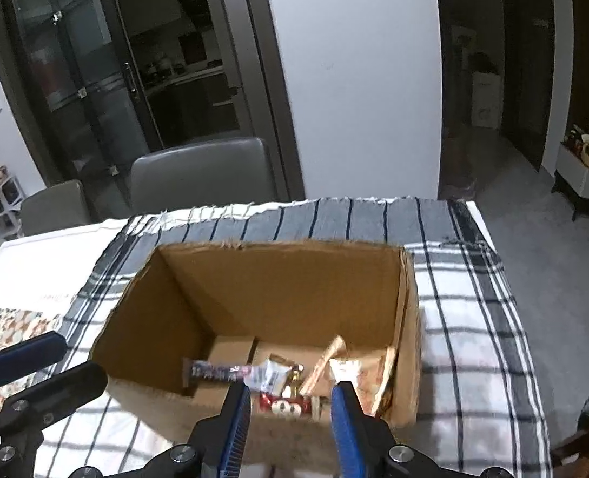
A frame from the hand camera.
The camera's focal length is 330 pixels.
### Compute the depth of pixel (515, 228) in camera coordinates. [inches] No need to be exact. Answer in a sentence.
The distance from the camera to pixel (515, 228) is 63 inches.

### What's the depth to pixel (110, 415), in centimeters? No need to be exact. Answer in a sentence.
Seen from the camera, pixel (110, 415) lies at a depth of 32 centimeters.

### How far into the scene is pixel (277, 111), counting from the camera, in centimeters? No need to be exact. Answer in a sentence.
Looking through the camera, pixel (277, 111) is about 129 centimeters away.

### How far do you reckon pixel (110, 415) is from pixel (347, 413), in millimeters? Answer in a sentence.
From pixel (110, 415) to pixel (347, 413) it is 369 millimeters.

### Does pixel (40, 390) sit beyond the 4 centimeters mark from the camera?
yep

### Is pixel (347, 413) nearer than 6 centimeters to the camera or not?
nope

